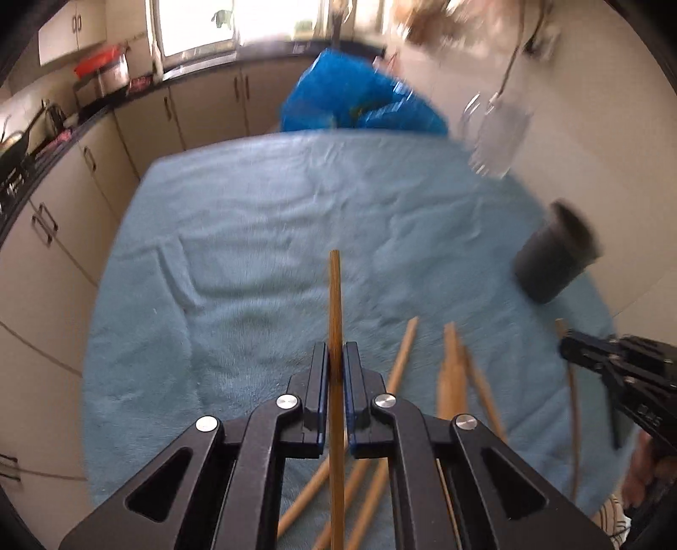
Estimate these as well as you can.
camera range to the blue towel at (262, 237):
10.4 in
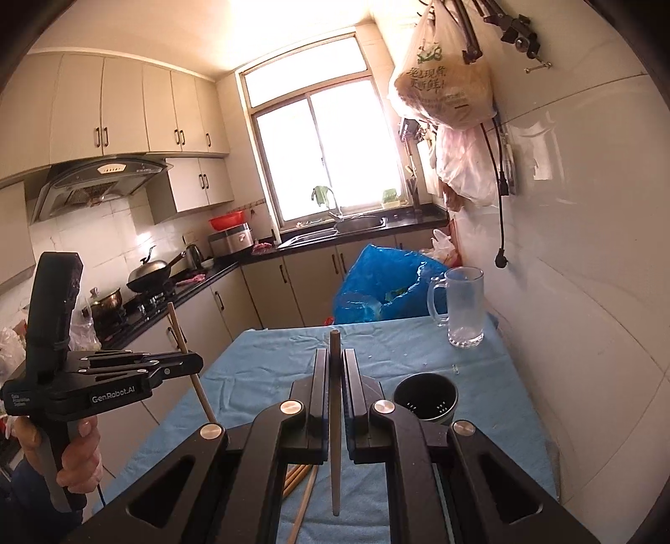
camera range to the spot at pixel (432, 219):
55.2 in
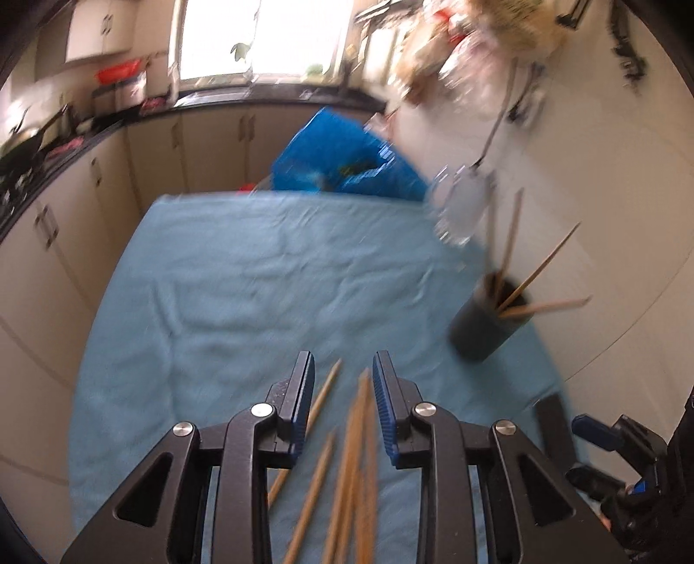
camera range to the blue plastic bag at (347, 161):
29.4 in
